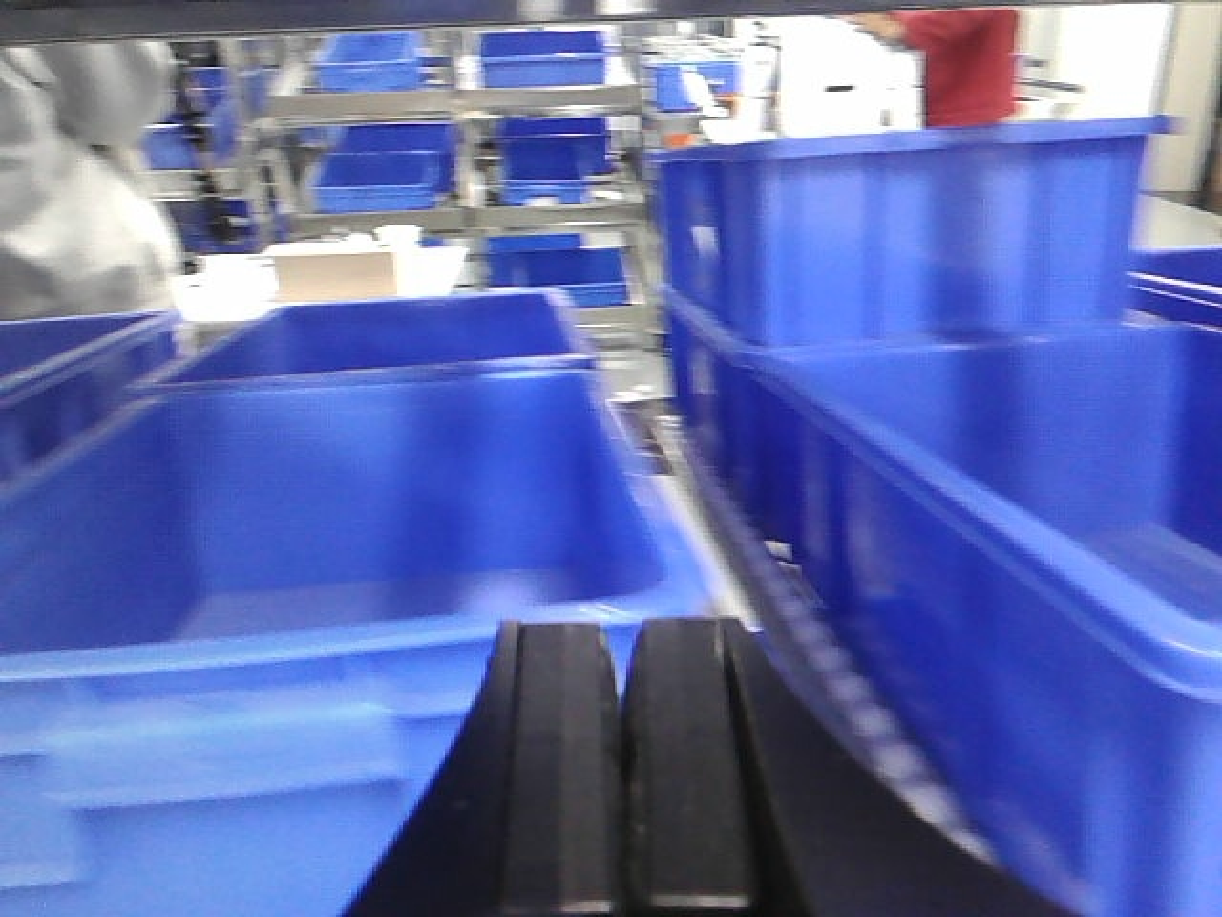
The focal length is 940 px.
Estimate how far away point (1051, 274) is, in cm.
72.3
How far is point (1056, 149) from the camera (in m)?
0.70
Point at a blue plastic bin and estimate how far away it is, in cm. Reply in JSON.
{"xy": [816, 239], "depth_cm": 71.3}
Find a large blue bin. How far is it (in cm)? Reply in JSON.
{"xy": [1058, 707], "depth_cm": 36.3}
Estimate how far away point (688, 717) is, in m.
0.10
